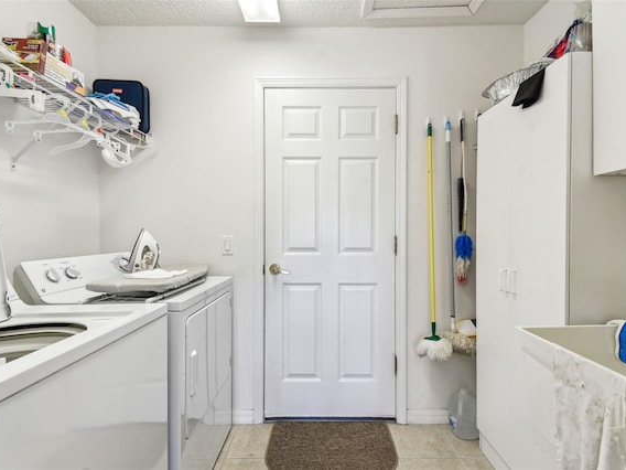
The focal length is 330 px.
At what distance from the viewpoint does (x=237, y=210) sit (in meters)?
2.16

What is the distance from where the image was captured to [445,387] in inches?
82.7

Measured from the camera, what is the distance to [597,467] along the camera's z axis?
72cm

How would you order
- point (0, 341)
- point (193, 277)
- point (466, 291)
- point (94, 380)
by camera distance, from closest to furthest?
1. point (94, 380)
2. point (0, 341)
3. point (193, 277)
4. point (466, 291)

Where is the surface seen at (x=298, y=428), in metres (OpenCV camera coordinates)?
(-0.09, 1.18, 2.04)

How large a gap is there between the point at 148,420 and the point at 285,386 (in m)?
1.13

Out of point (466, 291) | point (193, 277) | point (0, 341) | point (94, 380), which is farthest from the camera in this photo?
point (466, 291)

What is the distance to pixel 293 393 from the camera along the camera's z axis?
7.05 feet

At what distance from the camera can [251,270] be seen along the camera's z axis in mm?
2152

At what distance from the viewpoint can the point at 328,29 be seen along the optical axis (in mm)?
2104

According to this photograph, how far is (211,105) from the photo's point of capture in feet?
7.06

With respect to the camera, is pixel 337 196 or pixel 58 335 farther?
pixel 337 196

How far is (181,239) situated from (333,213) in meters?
0.99

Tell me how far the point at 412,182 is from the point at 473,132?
493 millimetres

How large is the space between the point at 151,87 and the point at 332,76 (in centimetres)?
115

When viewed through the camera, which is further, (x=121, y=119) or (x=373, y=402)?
(x=373, y=402)

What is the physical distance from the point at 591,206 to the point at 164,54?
7.89ft

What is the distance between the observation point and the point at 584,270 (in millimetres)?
1193

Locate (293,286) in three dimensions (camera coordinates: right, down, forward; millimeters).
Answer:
(-123, 331, 2166)

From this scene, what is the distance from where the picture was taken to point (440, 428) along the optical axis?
204cm

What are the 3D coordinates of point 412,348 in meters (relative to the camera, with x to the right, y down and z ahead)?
(0.63, 0.71, 2.10)

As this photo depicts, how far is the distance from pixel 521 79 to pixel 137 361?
193cm
